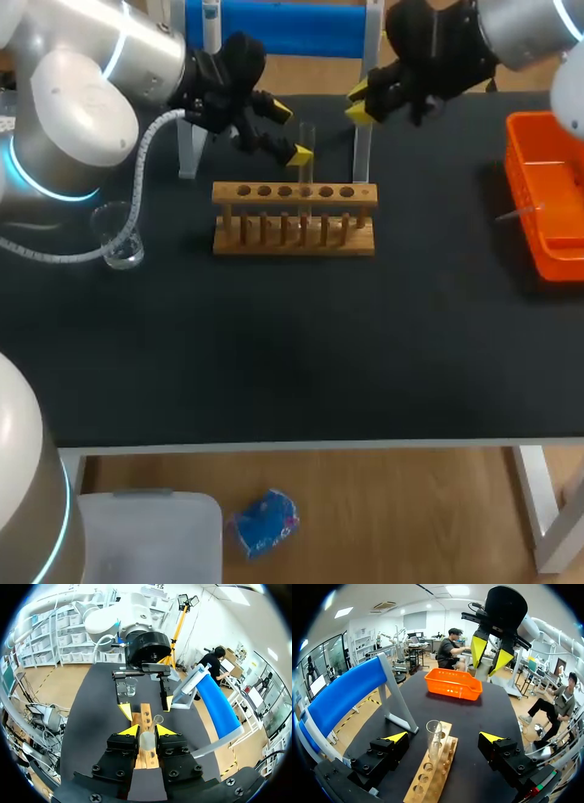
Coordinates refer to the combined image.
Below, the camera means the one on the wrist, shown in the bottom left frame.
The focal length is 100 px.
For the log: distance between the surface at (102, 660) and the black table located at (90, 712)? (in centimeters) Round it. 178 centimeters.
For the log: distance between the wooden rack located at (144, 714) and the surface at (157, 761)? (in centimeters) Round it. 17 centimeters.
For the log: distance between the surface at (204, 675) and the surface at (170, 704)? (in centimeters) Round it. 18 centimeters.
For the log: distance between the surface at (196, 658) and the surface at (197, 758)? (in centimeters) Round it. 271 centimeters.
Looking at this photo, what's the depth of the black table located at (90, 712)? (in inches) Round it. 15 inches.
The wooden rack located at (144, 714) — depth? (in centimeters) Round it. 34 centimeters.
